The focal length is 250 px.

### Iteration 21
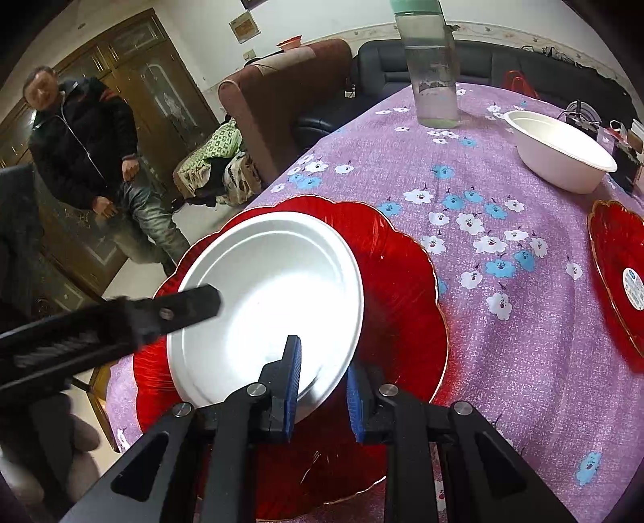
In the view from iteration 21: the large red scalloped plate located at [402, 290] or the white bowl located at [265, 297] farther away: The white bowl

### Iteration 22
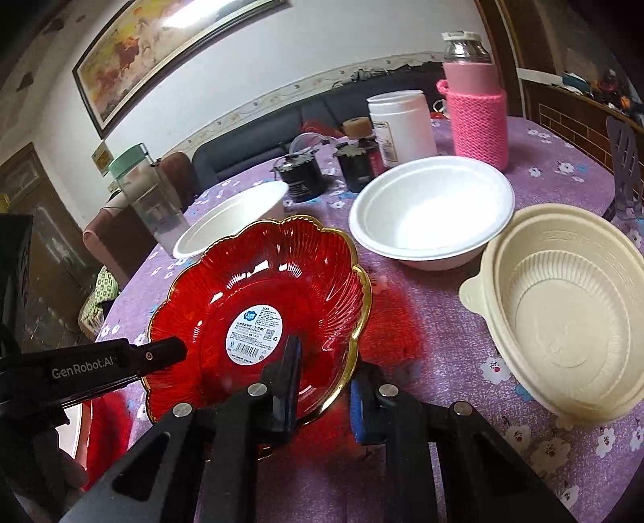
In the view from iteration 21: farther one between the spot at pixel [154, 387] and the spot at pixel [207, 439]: The spot at pixel [154, 387]
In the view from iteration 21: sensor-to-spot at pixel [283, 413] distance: 2.7 inches
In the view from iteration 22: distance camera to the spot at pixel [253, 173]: 21.6 inches
